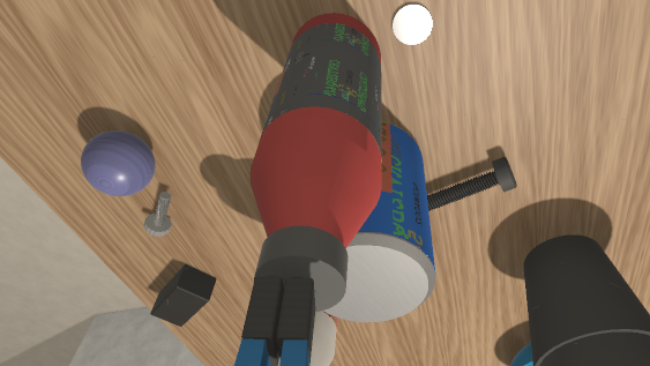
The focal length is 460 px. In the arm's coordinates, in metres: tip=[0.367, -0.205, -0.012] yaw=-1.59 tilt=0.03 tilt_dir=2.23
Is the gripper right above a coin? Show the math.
Coin: at (412, 23)
Where the gripper would land: (288, 282)
Offset right in the image ≈ 0.047 m
Offset up in the image ≈ 0.022 m
Image right, in the arm's axes = (cos(yaw), sin(yaw)) = (cos(-1.59), sin(-1.59)) = (-0.019, -1.000)
Image up, in the arm's axes = (-sin(yaw), cos(yaw)) = (1.000, -0.019)
Move = offset right × image right + offset up × image up = 0.047 × (-0.019, -1.000) + 0.022 × (1.000, -0.019) = (0.021, -0.047) m
Target = tip + move = (0.367, -0.205) + (0.021, -0.047) = (0.388, -0.252) m
Distance to move = √(0.021² + (-0.047)²) = 0.051 m
Lined up (within 0.02 m)? 0.051 ≥ 0.02, so no
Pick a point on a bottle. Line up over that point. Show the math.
Bottle: at (320, 155)
Where the gripper would land: (288, 282)
Offset right in the image ≈ 0.007 m
Offset up in the image ≈ 0.021 m
Image right, in the arm's axes = (cos(yaw), sin(yaw)) = (cos(-1.59), sin(-1.59)) = (-0.019, -1.000)
Image up, in the arm's axes = (-sin(yaw), cos(yaw)) = (1.000, -0.019)
Move = offset right × image right + offset up × image up = 0.007 × (-0.019, -1.000) + 0.021 × (1.000, -0.019) = (0.021, -0.007) m
Target = tip + move = (0.367, -0.205) + (0.021, -0.007) = (0.388, -0.212) m
Distance to move = √(0.021² + (-0.007)²) = 0.022 m
Lined up before moving (within 0.02 m)? 0.022 ≥ 0.02, so no
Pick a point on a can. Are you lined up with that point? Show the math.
Can: at (391, 240)
Where the gripper would land: (288, 282)
Offset right in the image ≈ 0.038 m
Offset up in the image ≈ -0.041 m, after correcting for the viewing angle (in raw pixels, the point is above the landing spot)
Image right, in the arm's axes = (cos(yaw), sin(yaw)) = (cos(-1.59), sin(-1.59)) = (-0.019, -1.000)
Image up, in the arm's axes = (-sin(yaw), cos(yaw)) = (1.000, -0.019)
Move = offset right × image right + offset up × image up = 0.038 × (-0.019, -1.000) + (-0.041) × (1.000, -0.019) = (-0.042, -0.037) m
Target = tip + move = (0.367, -0.205) + (-0.042, -0.037) = (0.325, -0.242) m
Distance to move = √((-0.042)² + (-0.037)²) = 0.056 m
Lined up (within 0.02 m)? 0.056 ≥ 0.02, so no
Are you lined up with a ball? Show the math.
Ball: at (118, 163)
Where the gripper would land: (288, 282)
Offset right in the image ≈ -0.128 m
Offset up in the image ≈ -0.057 m, after correcting for the viewing angle (in raw pixels, the point is above the landing spot)
Image right, in the arm's axes = (cos(yaw), sin(yaw)) = (cos(-1.59), sin(-1.59)) = (-0.019, -1.000)
Image up, in the arm's axes = (-sin(yaw), cos(yaw)) = (1.000, -0.019)
Move = offset right × image right + offset up × image up = -0.128 × (-0.019, -1.000) + (-0.057) × (1.000, -0.019) = (-0.055, 0.129) m
Target = tip + move = (0.367, -0.205) + (-0.055, 0.129) = (0.312, -0.076) m
Distance to move = √((-0.055)² + 0.129²) = 0.140 m
Lined up (within 0.02 m)? 0.140 ≥ 0.02, so no
